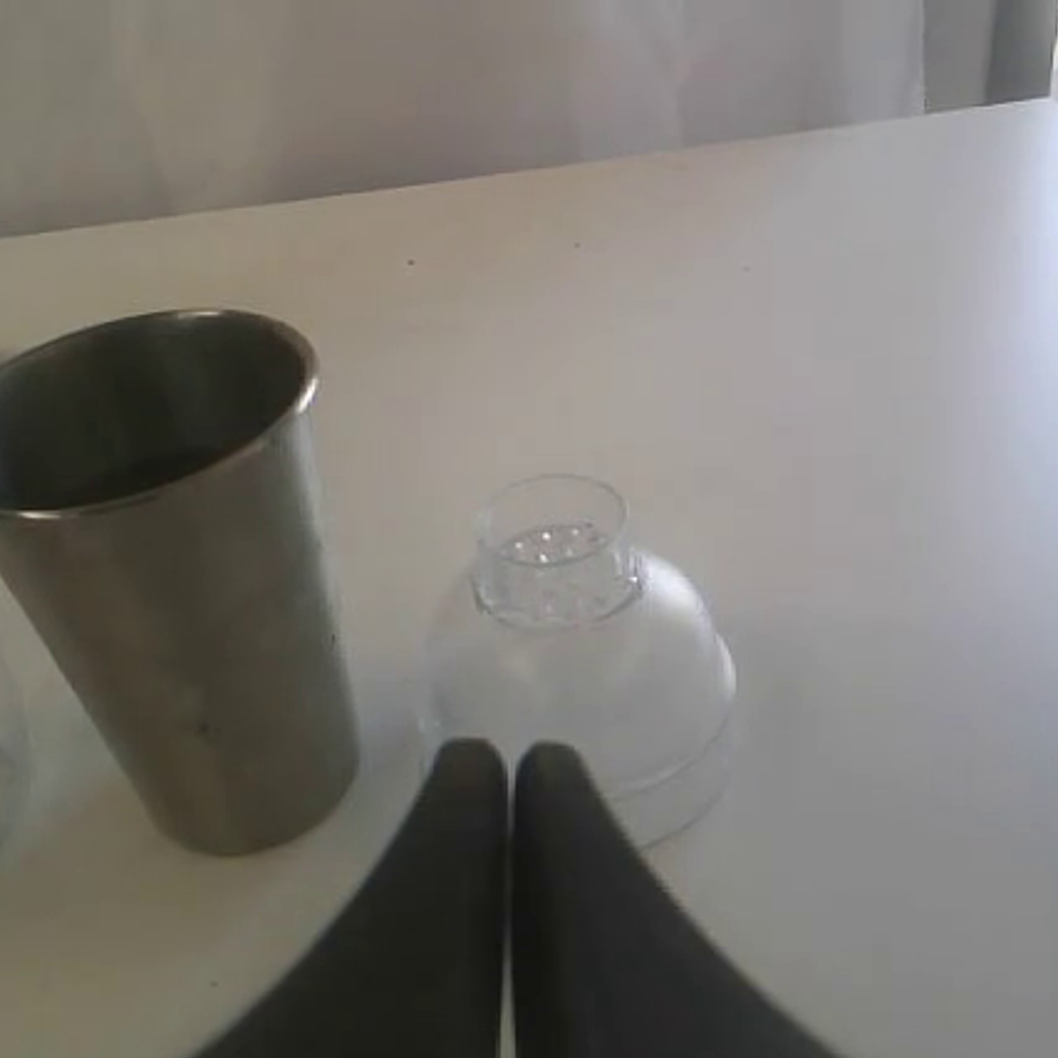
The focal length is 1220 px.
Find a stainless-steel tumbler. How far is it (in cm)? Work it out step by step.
Position in the image: (125, 464)
Edges: (64, 338), (355, 763)
Size in the image = sqrt((355 - 64)^2 + (763 - 338)^2) = 515 px
Real size: about 13.8 cm
Distance = focal length * real size / size in the image = 1220 * 13.8 / 515 = 32.7 cm
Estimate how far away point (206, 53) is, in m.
0.714
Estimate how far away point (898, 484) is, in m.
0.432
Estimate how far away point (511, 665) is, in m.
0.323
